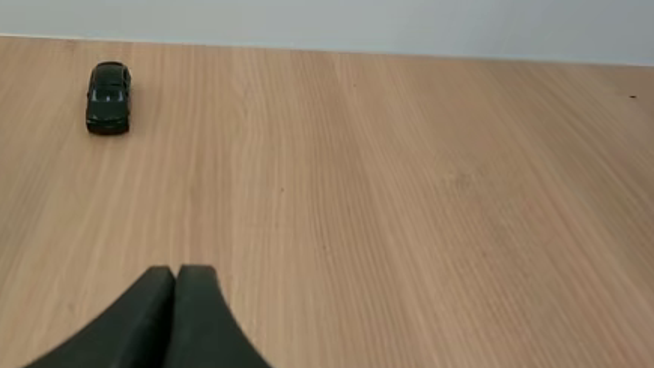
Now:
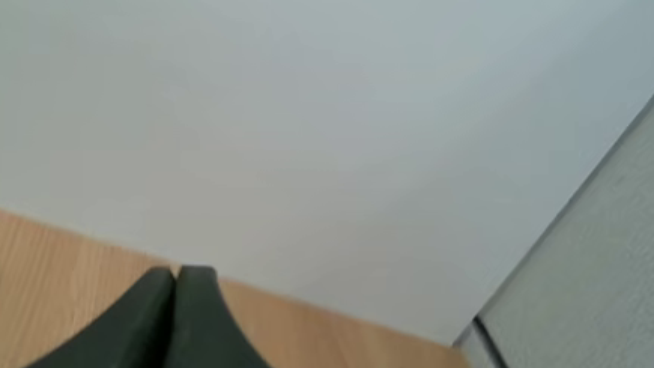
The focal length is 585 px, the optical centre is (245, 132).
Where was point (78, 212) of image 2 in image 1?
[219, 21]
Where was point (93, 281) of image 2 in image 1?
[256, 79]
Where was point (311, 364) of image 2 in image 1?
[523, 106]
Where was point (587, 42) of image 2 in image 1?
out of view
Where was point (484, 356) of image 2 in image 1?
out of view
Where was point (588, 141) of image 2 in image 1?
out of view
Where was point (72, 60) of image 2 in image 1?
out of view
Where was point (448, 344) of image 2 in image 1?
out of view
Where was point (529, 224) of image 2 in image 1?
out of view
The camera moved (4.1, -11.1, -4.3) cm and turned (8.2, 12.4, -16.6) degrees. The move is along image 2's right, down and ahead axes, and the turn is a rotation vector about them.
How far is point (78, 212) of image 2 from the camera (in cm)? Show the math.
Match in image 1: (219, 21)
Lens distortion: small
With the camera's turn undone = (219, 21) rotated by (-8.2, -12.4, 16.6) degrees = (114, 82)
Disparity in y = 82 − 212 = -130 px
Pixels from centre = 82 − 132 = -50 px
Depth = (focal length × move down − pixels from centre × move ahead) / disparity = (585 × (-11.1) − (-50) × (-4.3)) / (-130) = (-6493.5 − 215) / (-130) = -6708.5 / (-130) = 51.6 cm
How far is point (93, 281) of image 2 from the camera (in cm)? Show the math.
Match in image 1: (256, 79)
Lens distortion: small
With the camera's turn undone = (256, 79) rotated by (-8.2, -12.4, 16.6) degrees = (132, 149)
Disparity in y = 149 − 281 = -132 px
Pixels from centre = 149 − 132 = 17 px
Depth = (focal length × move down − pixels from centre × move ahead) / disparity = (585 × (-11.1) − 17 × (-4.3)) / (-132) = (-6493.5 − (-73.1)) / (-132) = -6420.4 / (-132) = 48.6 cm
